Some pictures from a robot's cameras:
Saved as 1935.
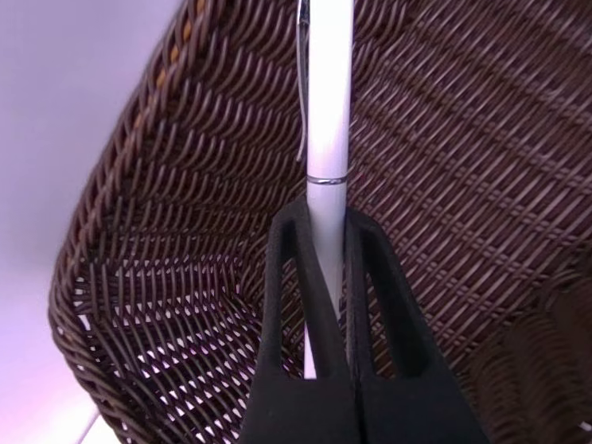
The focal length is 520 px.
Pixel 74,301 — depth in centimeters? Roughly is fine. 24 cm
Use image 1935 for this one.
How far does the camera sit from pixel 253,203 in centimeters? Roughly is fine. 27 cm
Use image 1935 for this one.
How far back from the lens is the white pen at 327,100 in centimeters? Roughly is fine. 11 cm
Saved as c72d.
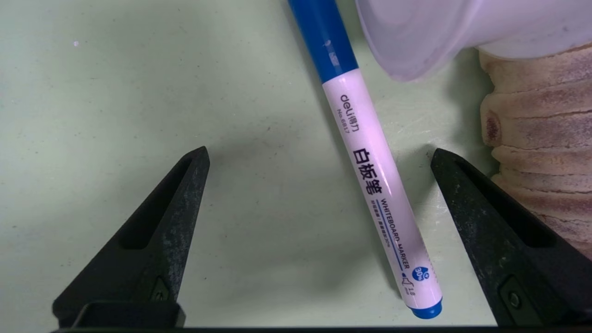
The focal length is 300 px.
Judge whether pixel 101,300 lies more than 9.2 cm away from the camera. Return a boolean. false
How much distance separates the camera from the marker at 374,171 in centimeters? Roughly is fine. 11 cm
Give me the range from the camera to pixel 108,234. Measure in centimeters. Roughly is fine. 14 cm
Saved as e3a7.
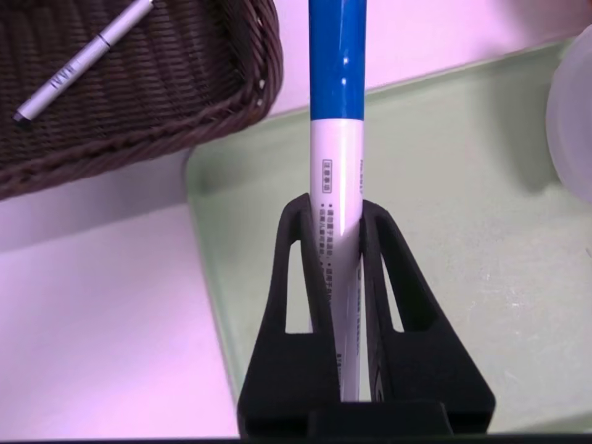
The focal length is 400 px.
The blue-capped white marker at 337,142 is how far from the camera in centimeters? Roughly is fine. 11 cm
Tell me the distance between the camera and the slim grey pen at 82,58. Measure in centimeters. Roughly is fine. 30 cm
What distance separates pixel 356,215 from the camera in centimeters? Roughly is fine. 12 cm
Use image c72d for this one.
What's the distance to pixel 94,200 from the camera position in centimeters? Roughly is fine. 13 cm
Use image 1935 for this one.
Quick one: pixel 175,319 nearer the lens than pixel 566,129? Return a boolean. false
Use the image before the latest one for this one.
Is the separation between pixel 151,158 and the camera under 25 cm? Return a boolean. true
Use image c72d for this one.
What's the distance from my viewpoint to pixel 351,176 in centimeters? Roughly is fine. 13 cm
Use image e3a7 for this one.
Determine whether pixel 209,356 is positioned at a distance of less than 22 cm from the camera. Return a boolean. false
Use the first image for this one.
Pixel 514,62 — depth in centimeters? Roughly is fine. 22 cm
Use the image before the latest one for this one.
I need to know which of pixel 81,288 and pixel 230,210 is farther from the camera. pixel 230,210
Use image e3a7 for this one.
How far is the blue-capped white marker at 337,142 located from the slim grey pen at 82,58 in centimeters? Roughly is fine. 28 cm
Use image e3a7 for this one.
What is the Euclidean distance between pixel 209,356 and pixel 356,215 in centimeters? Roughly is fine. 23 cm
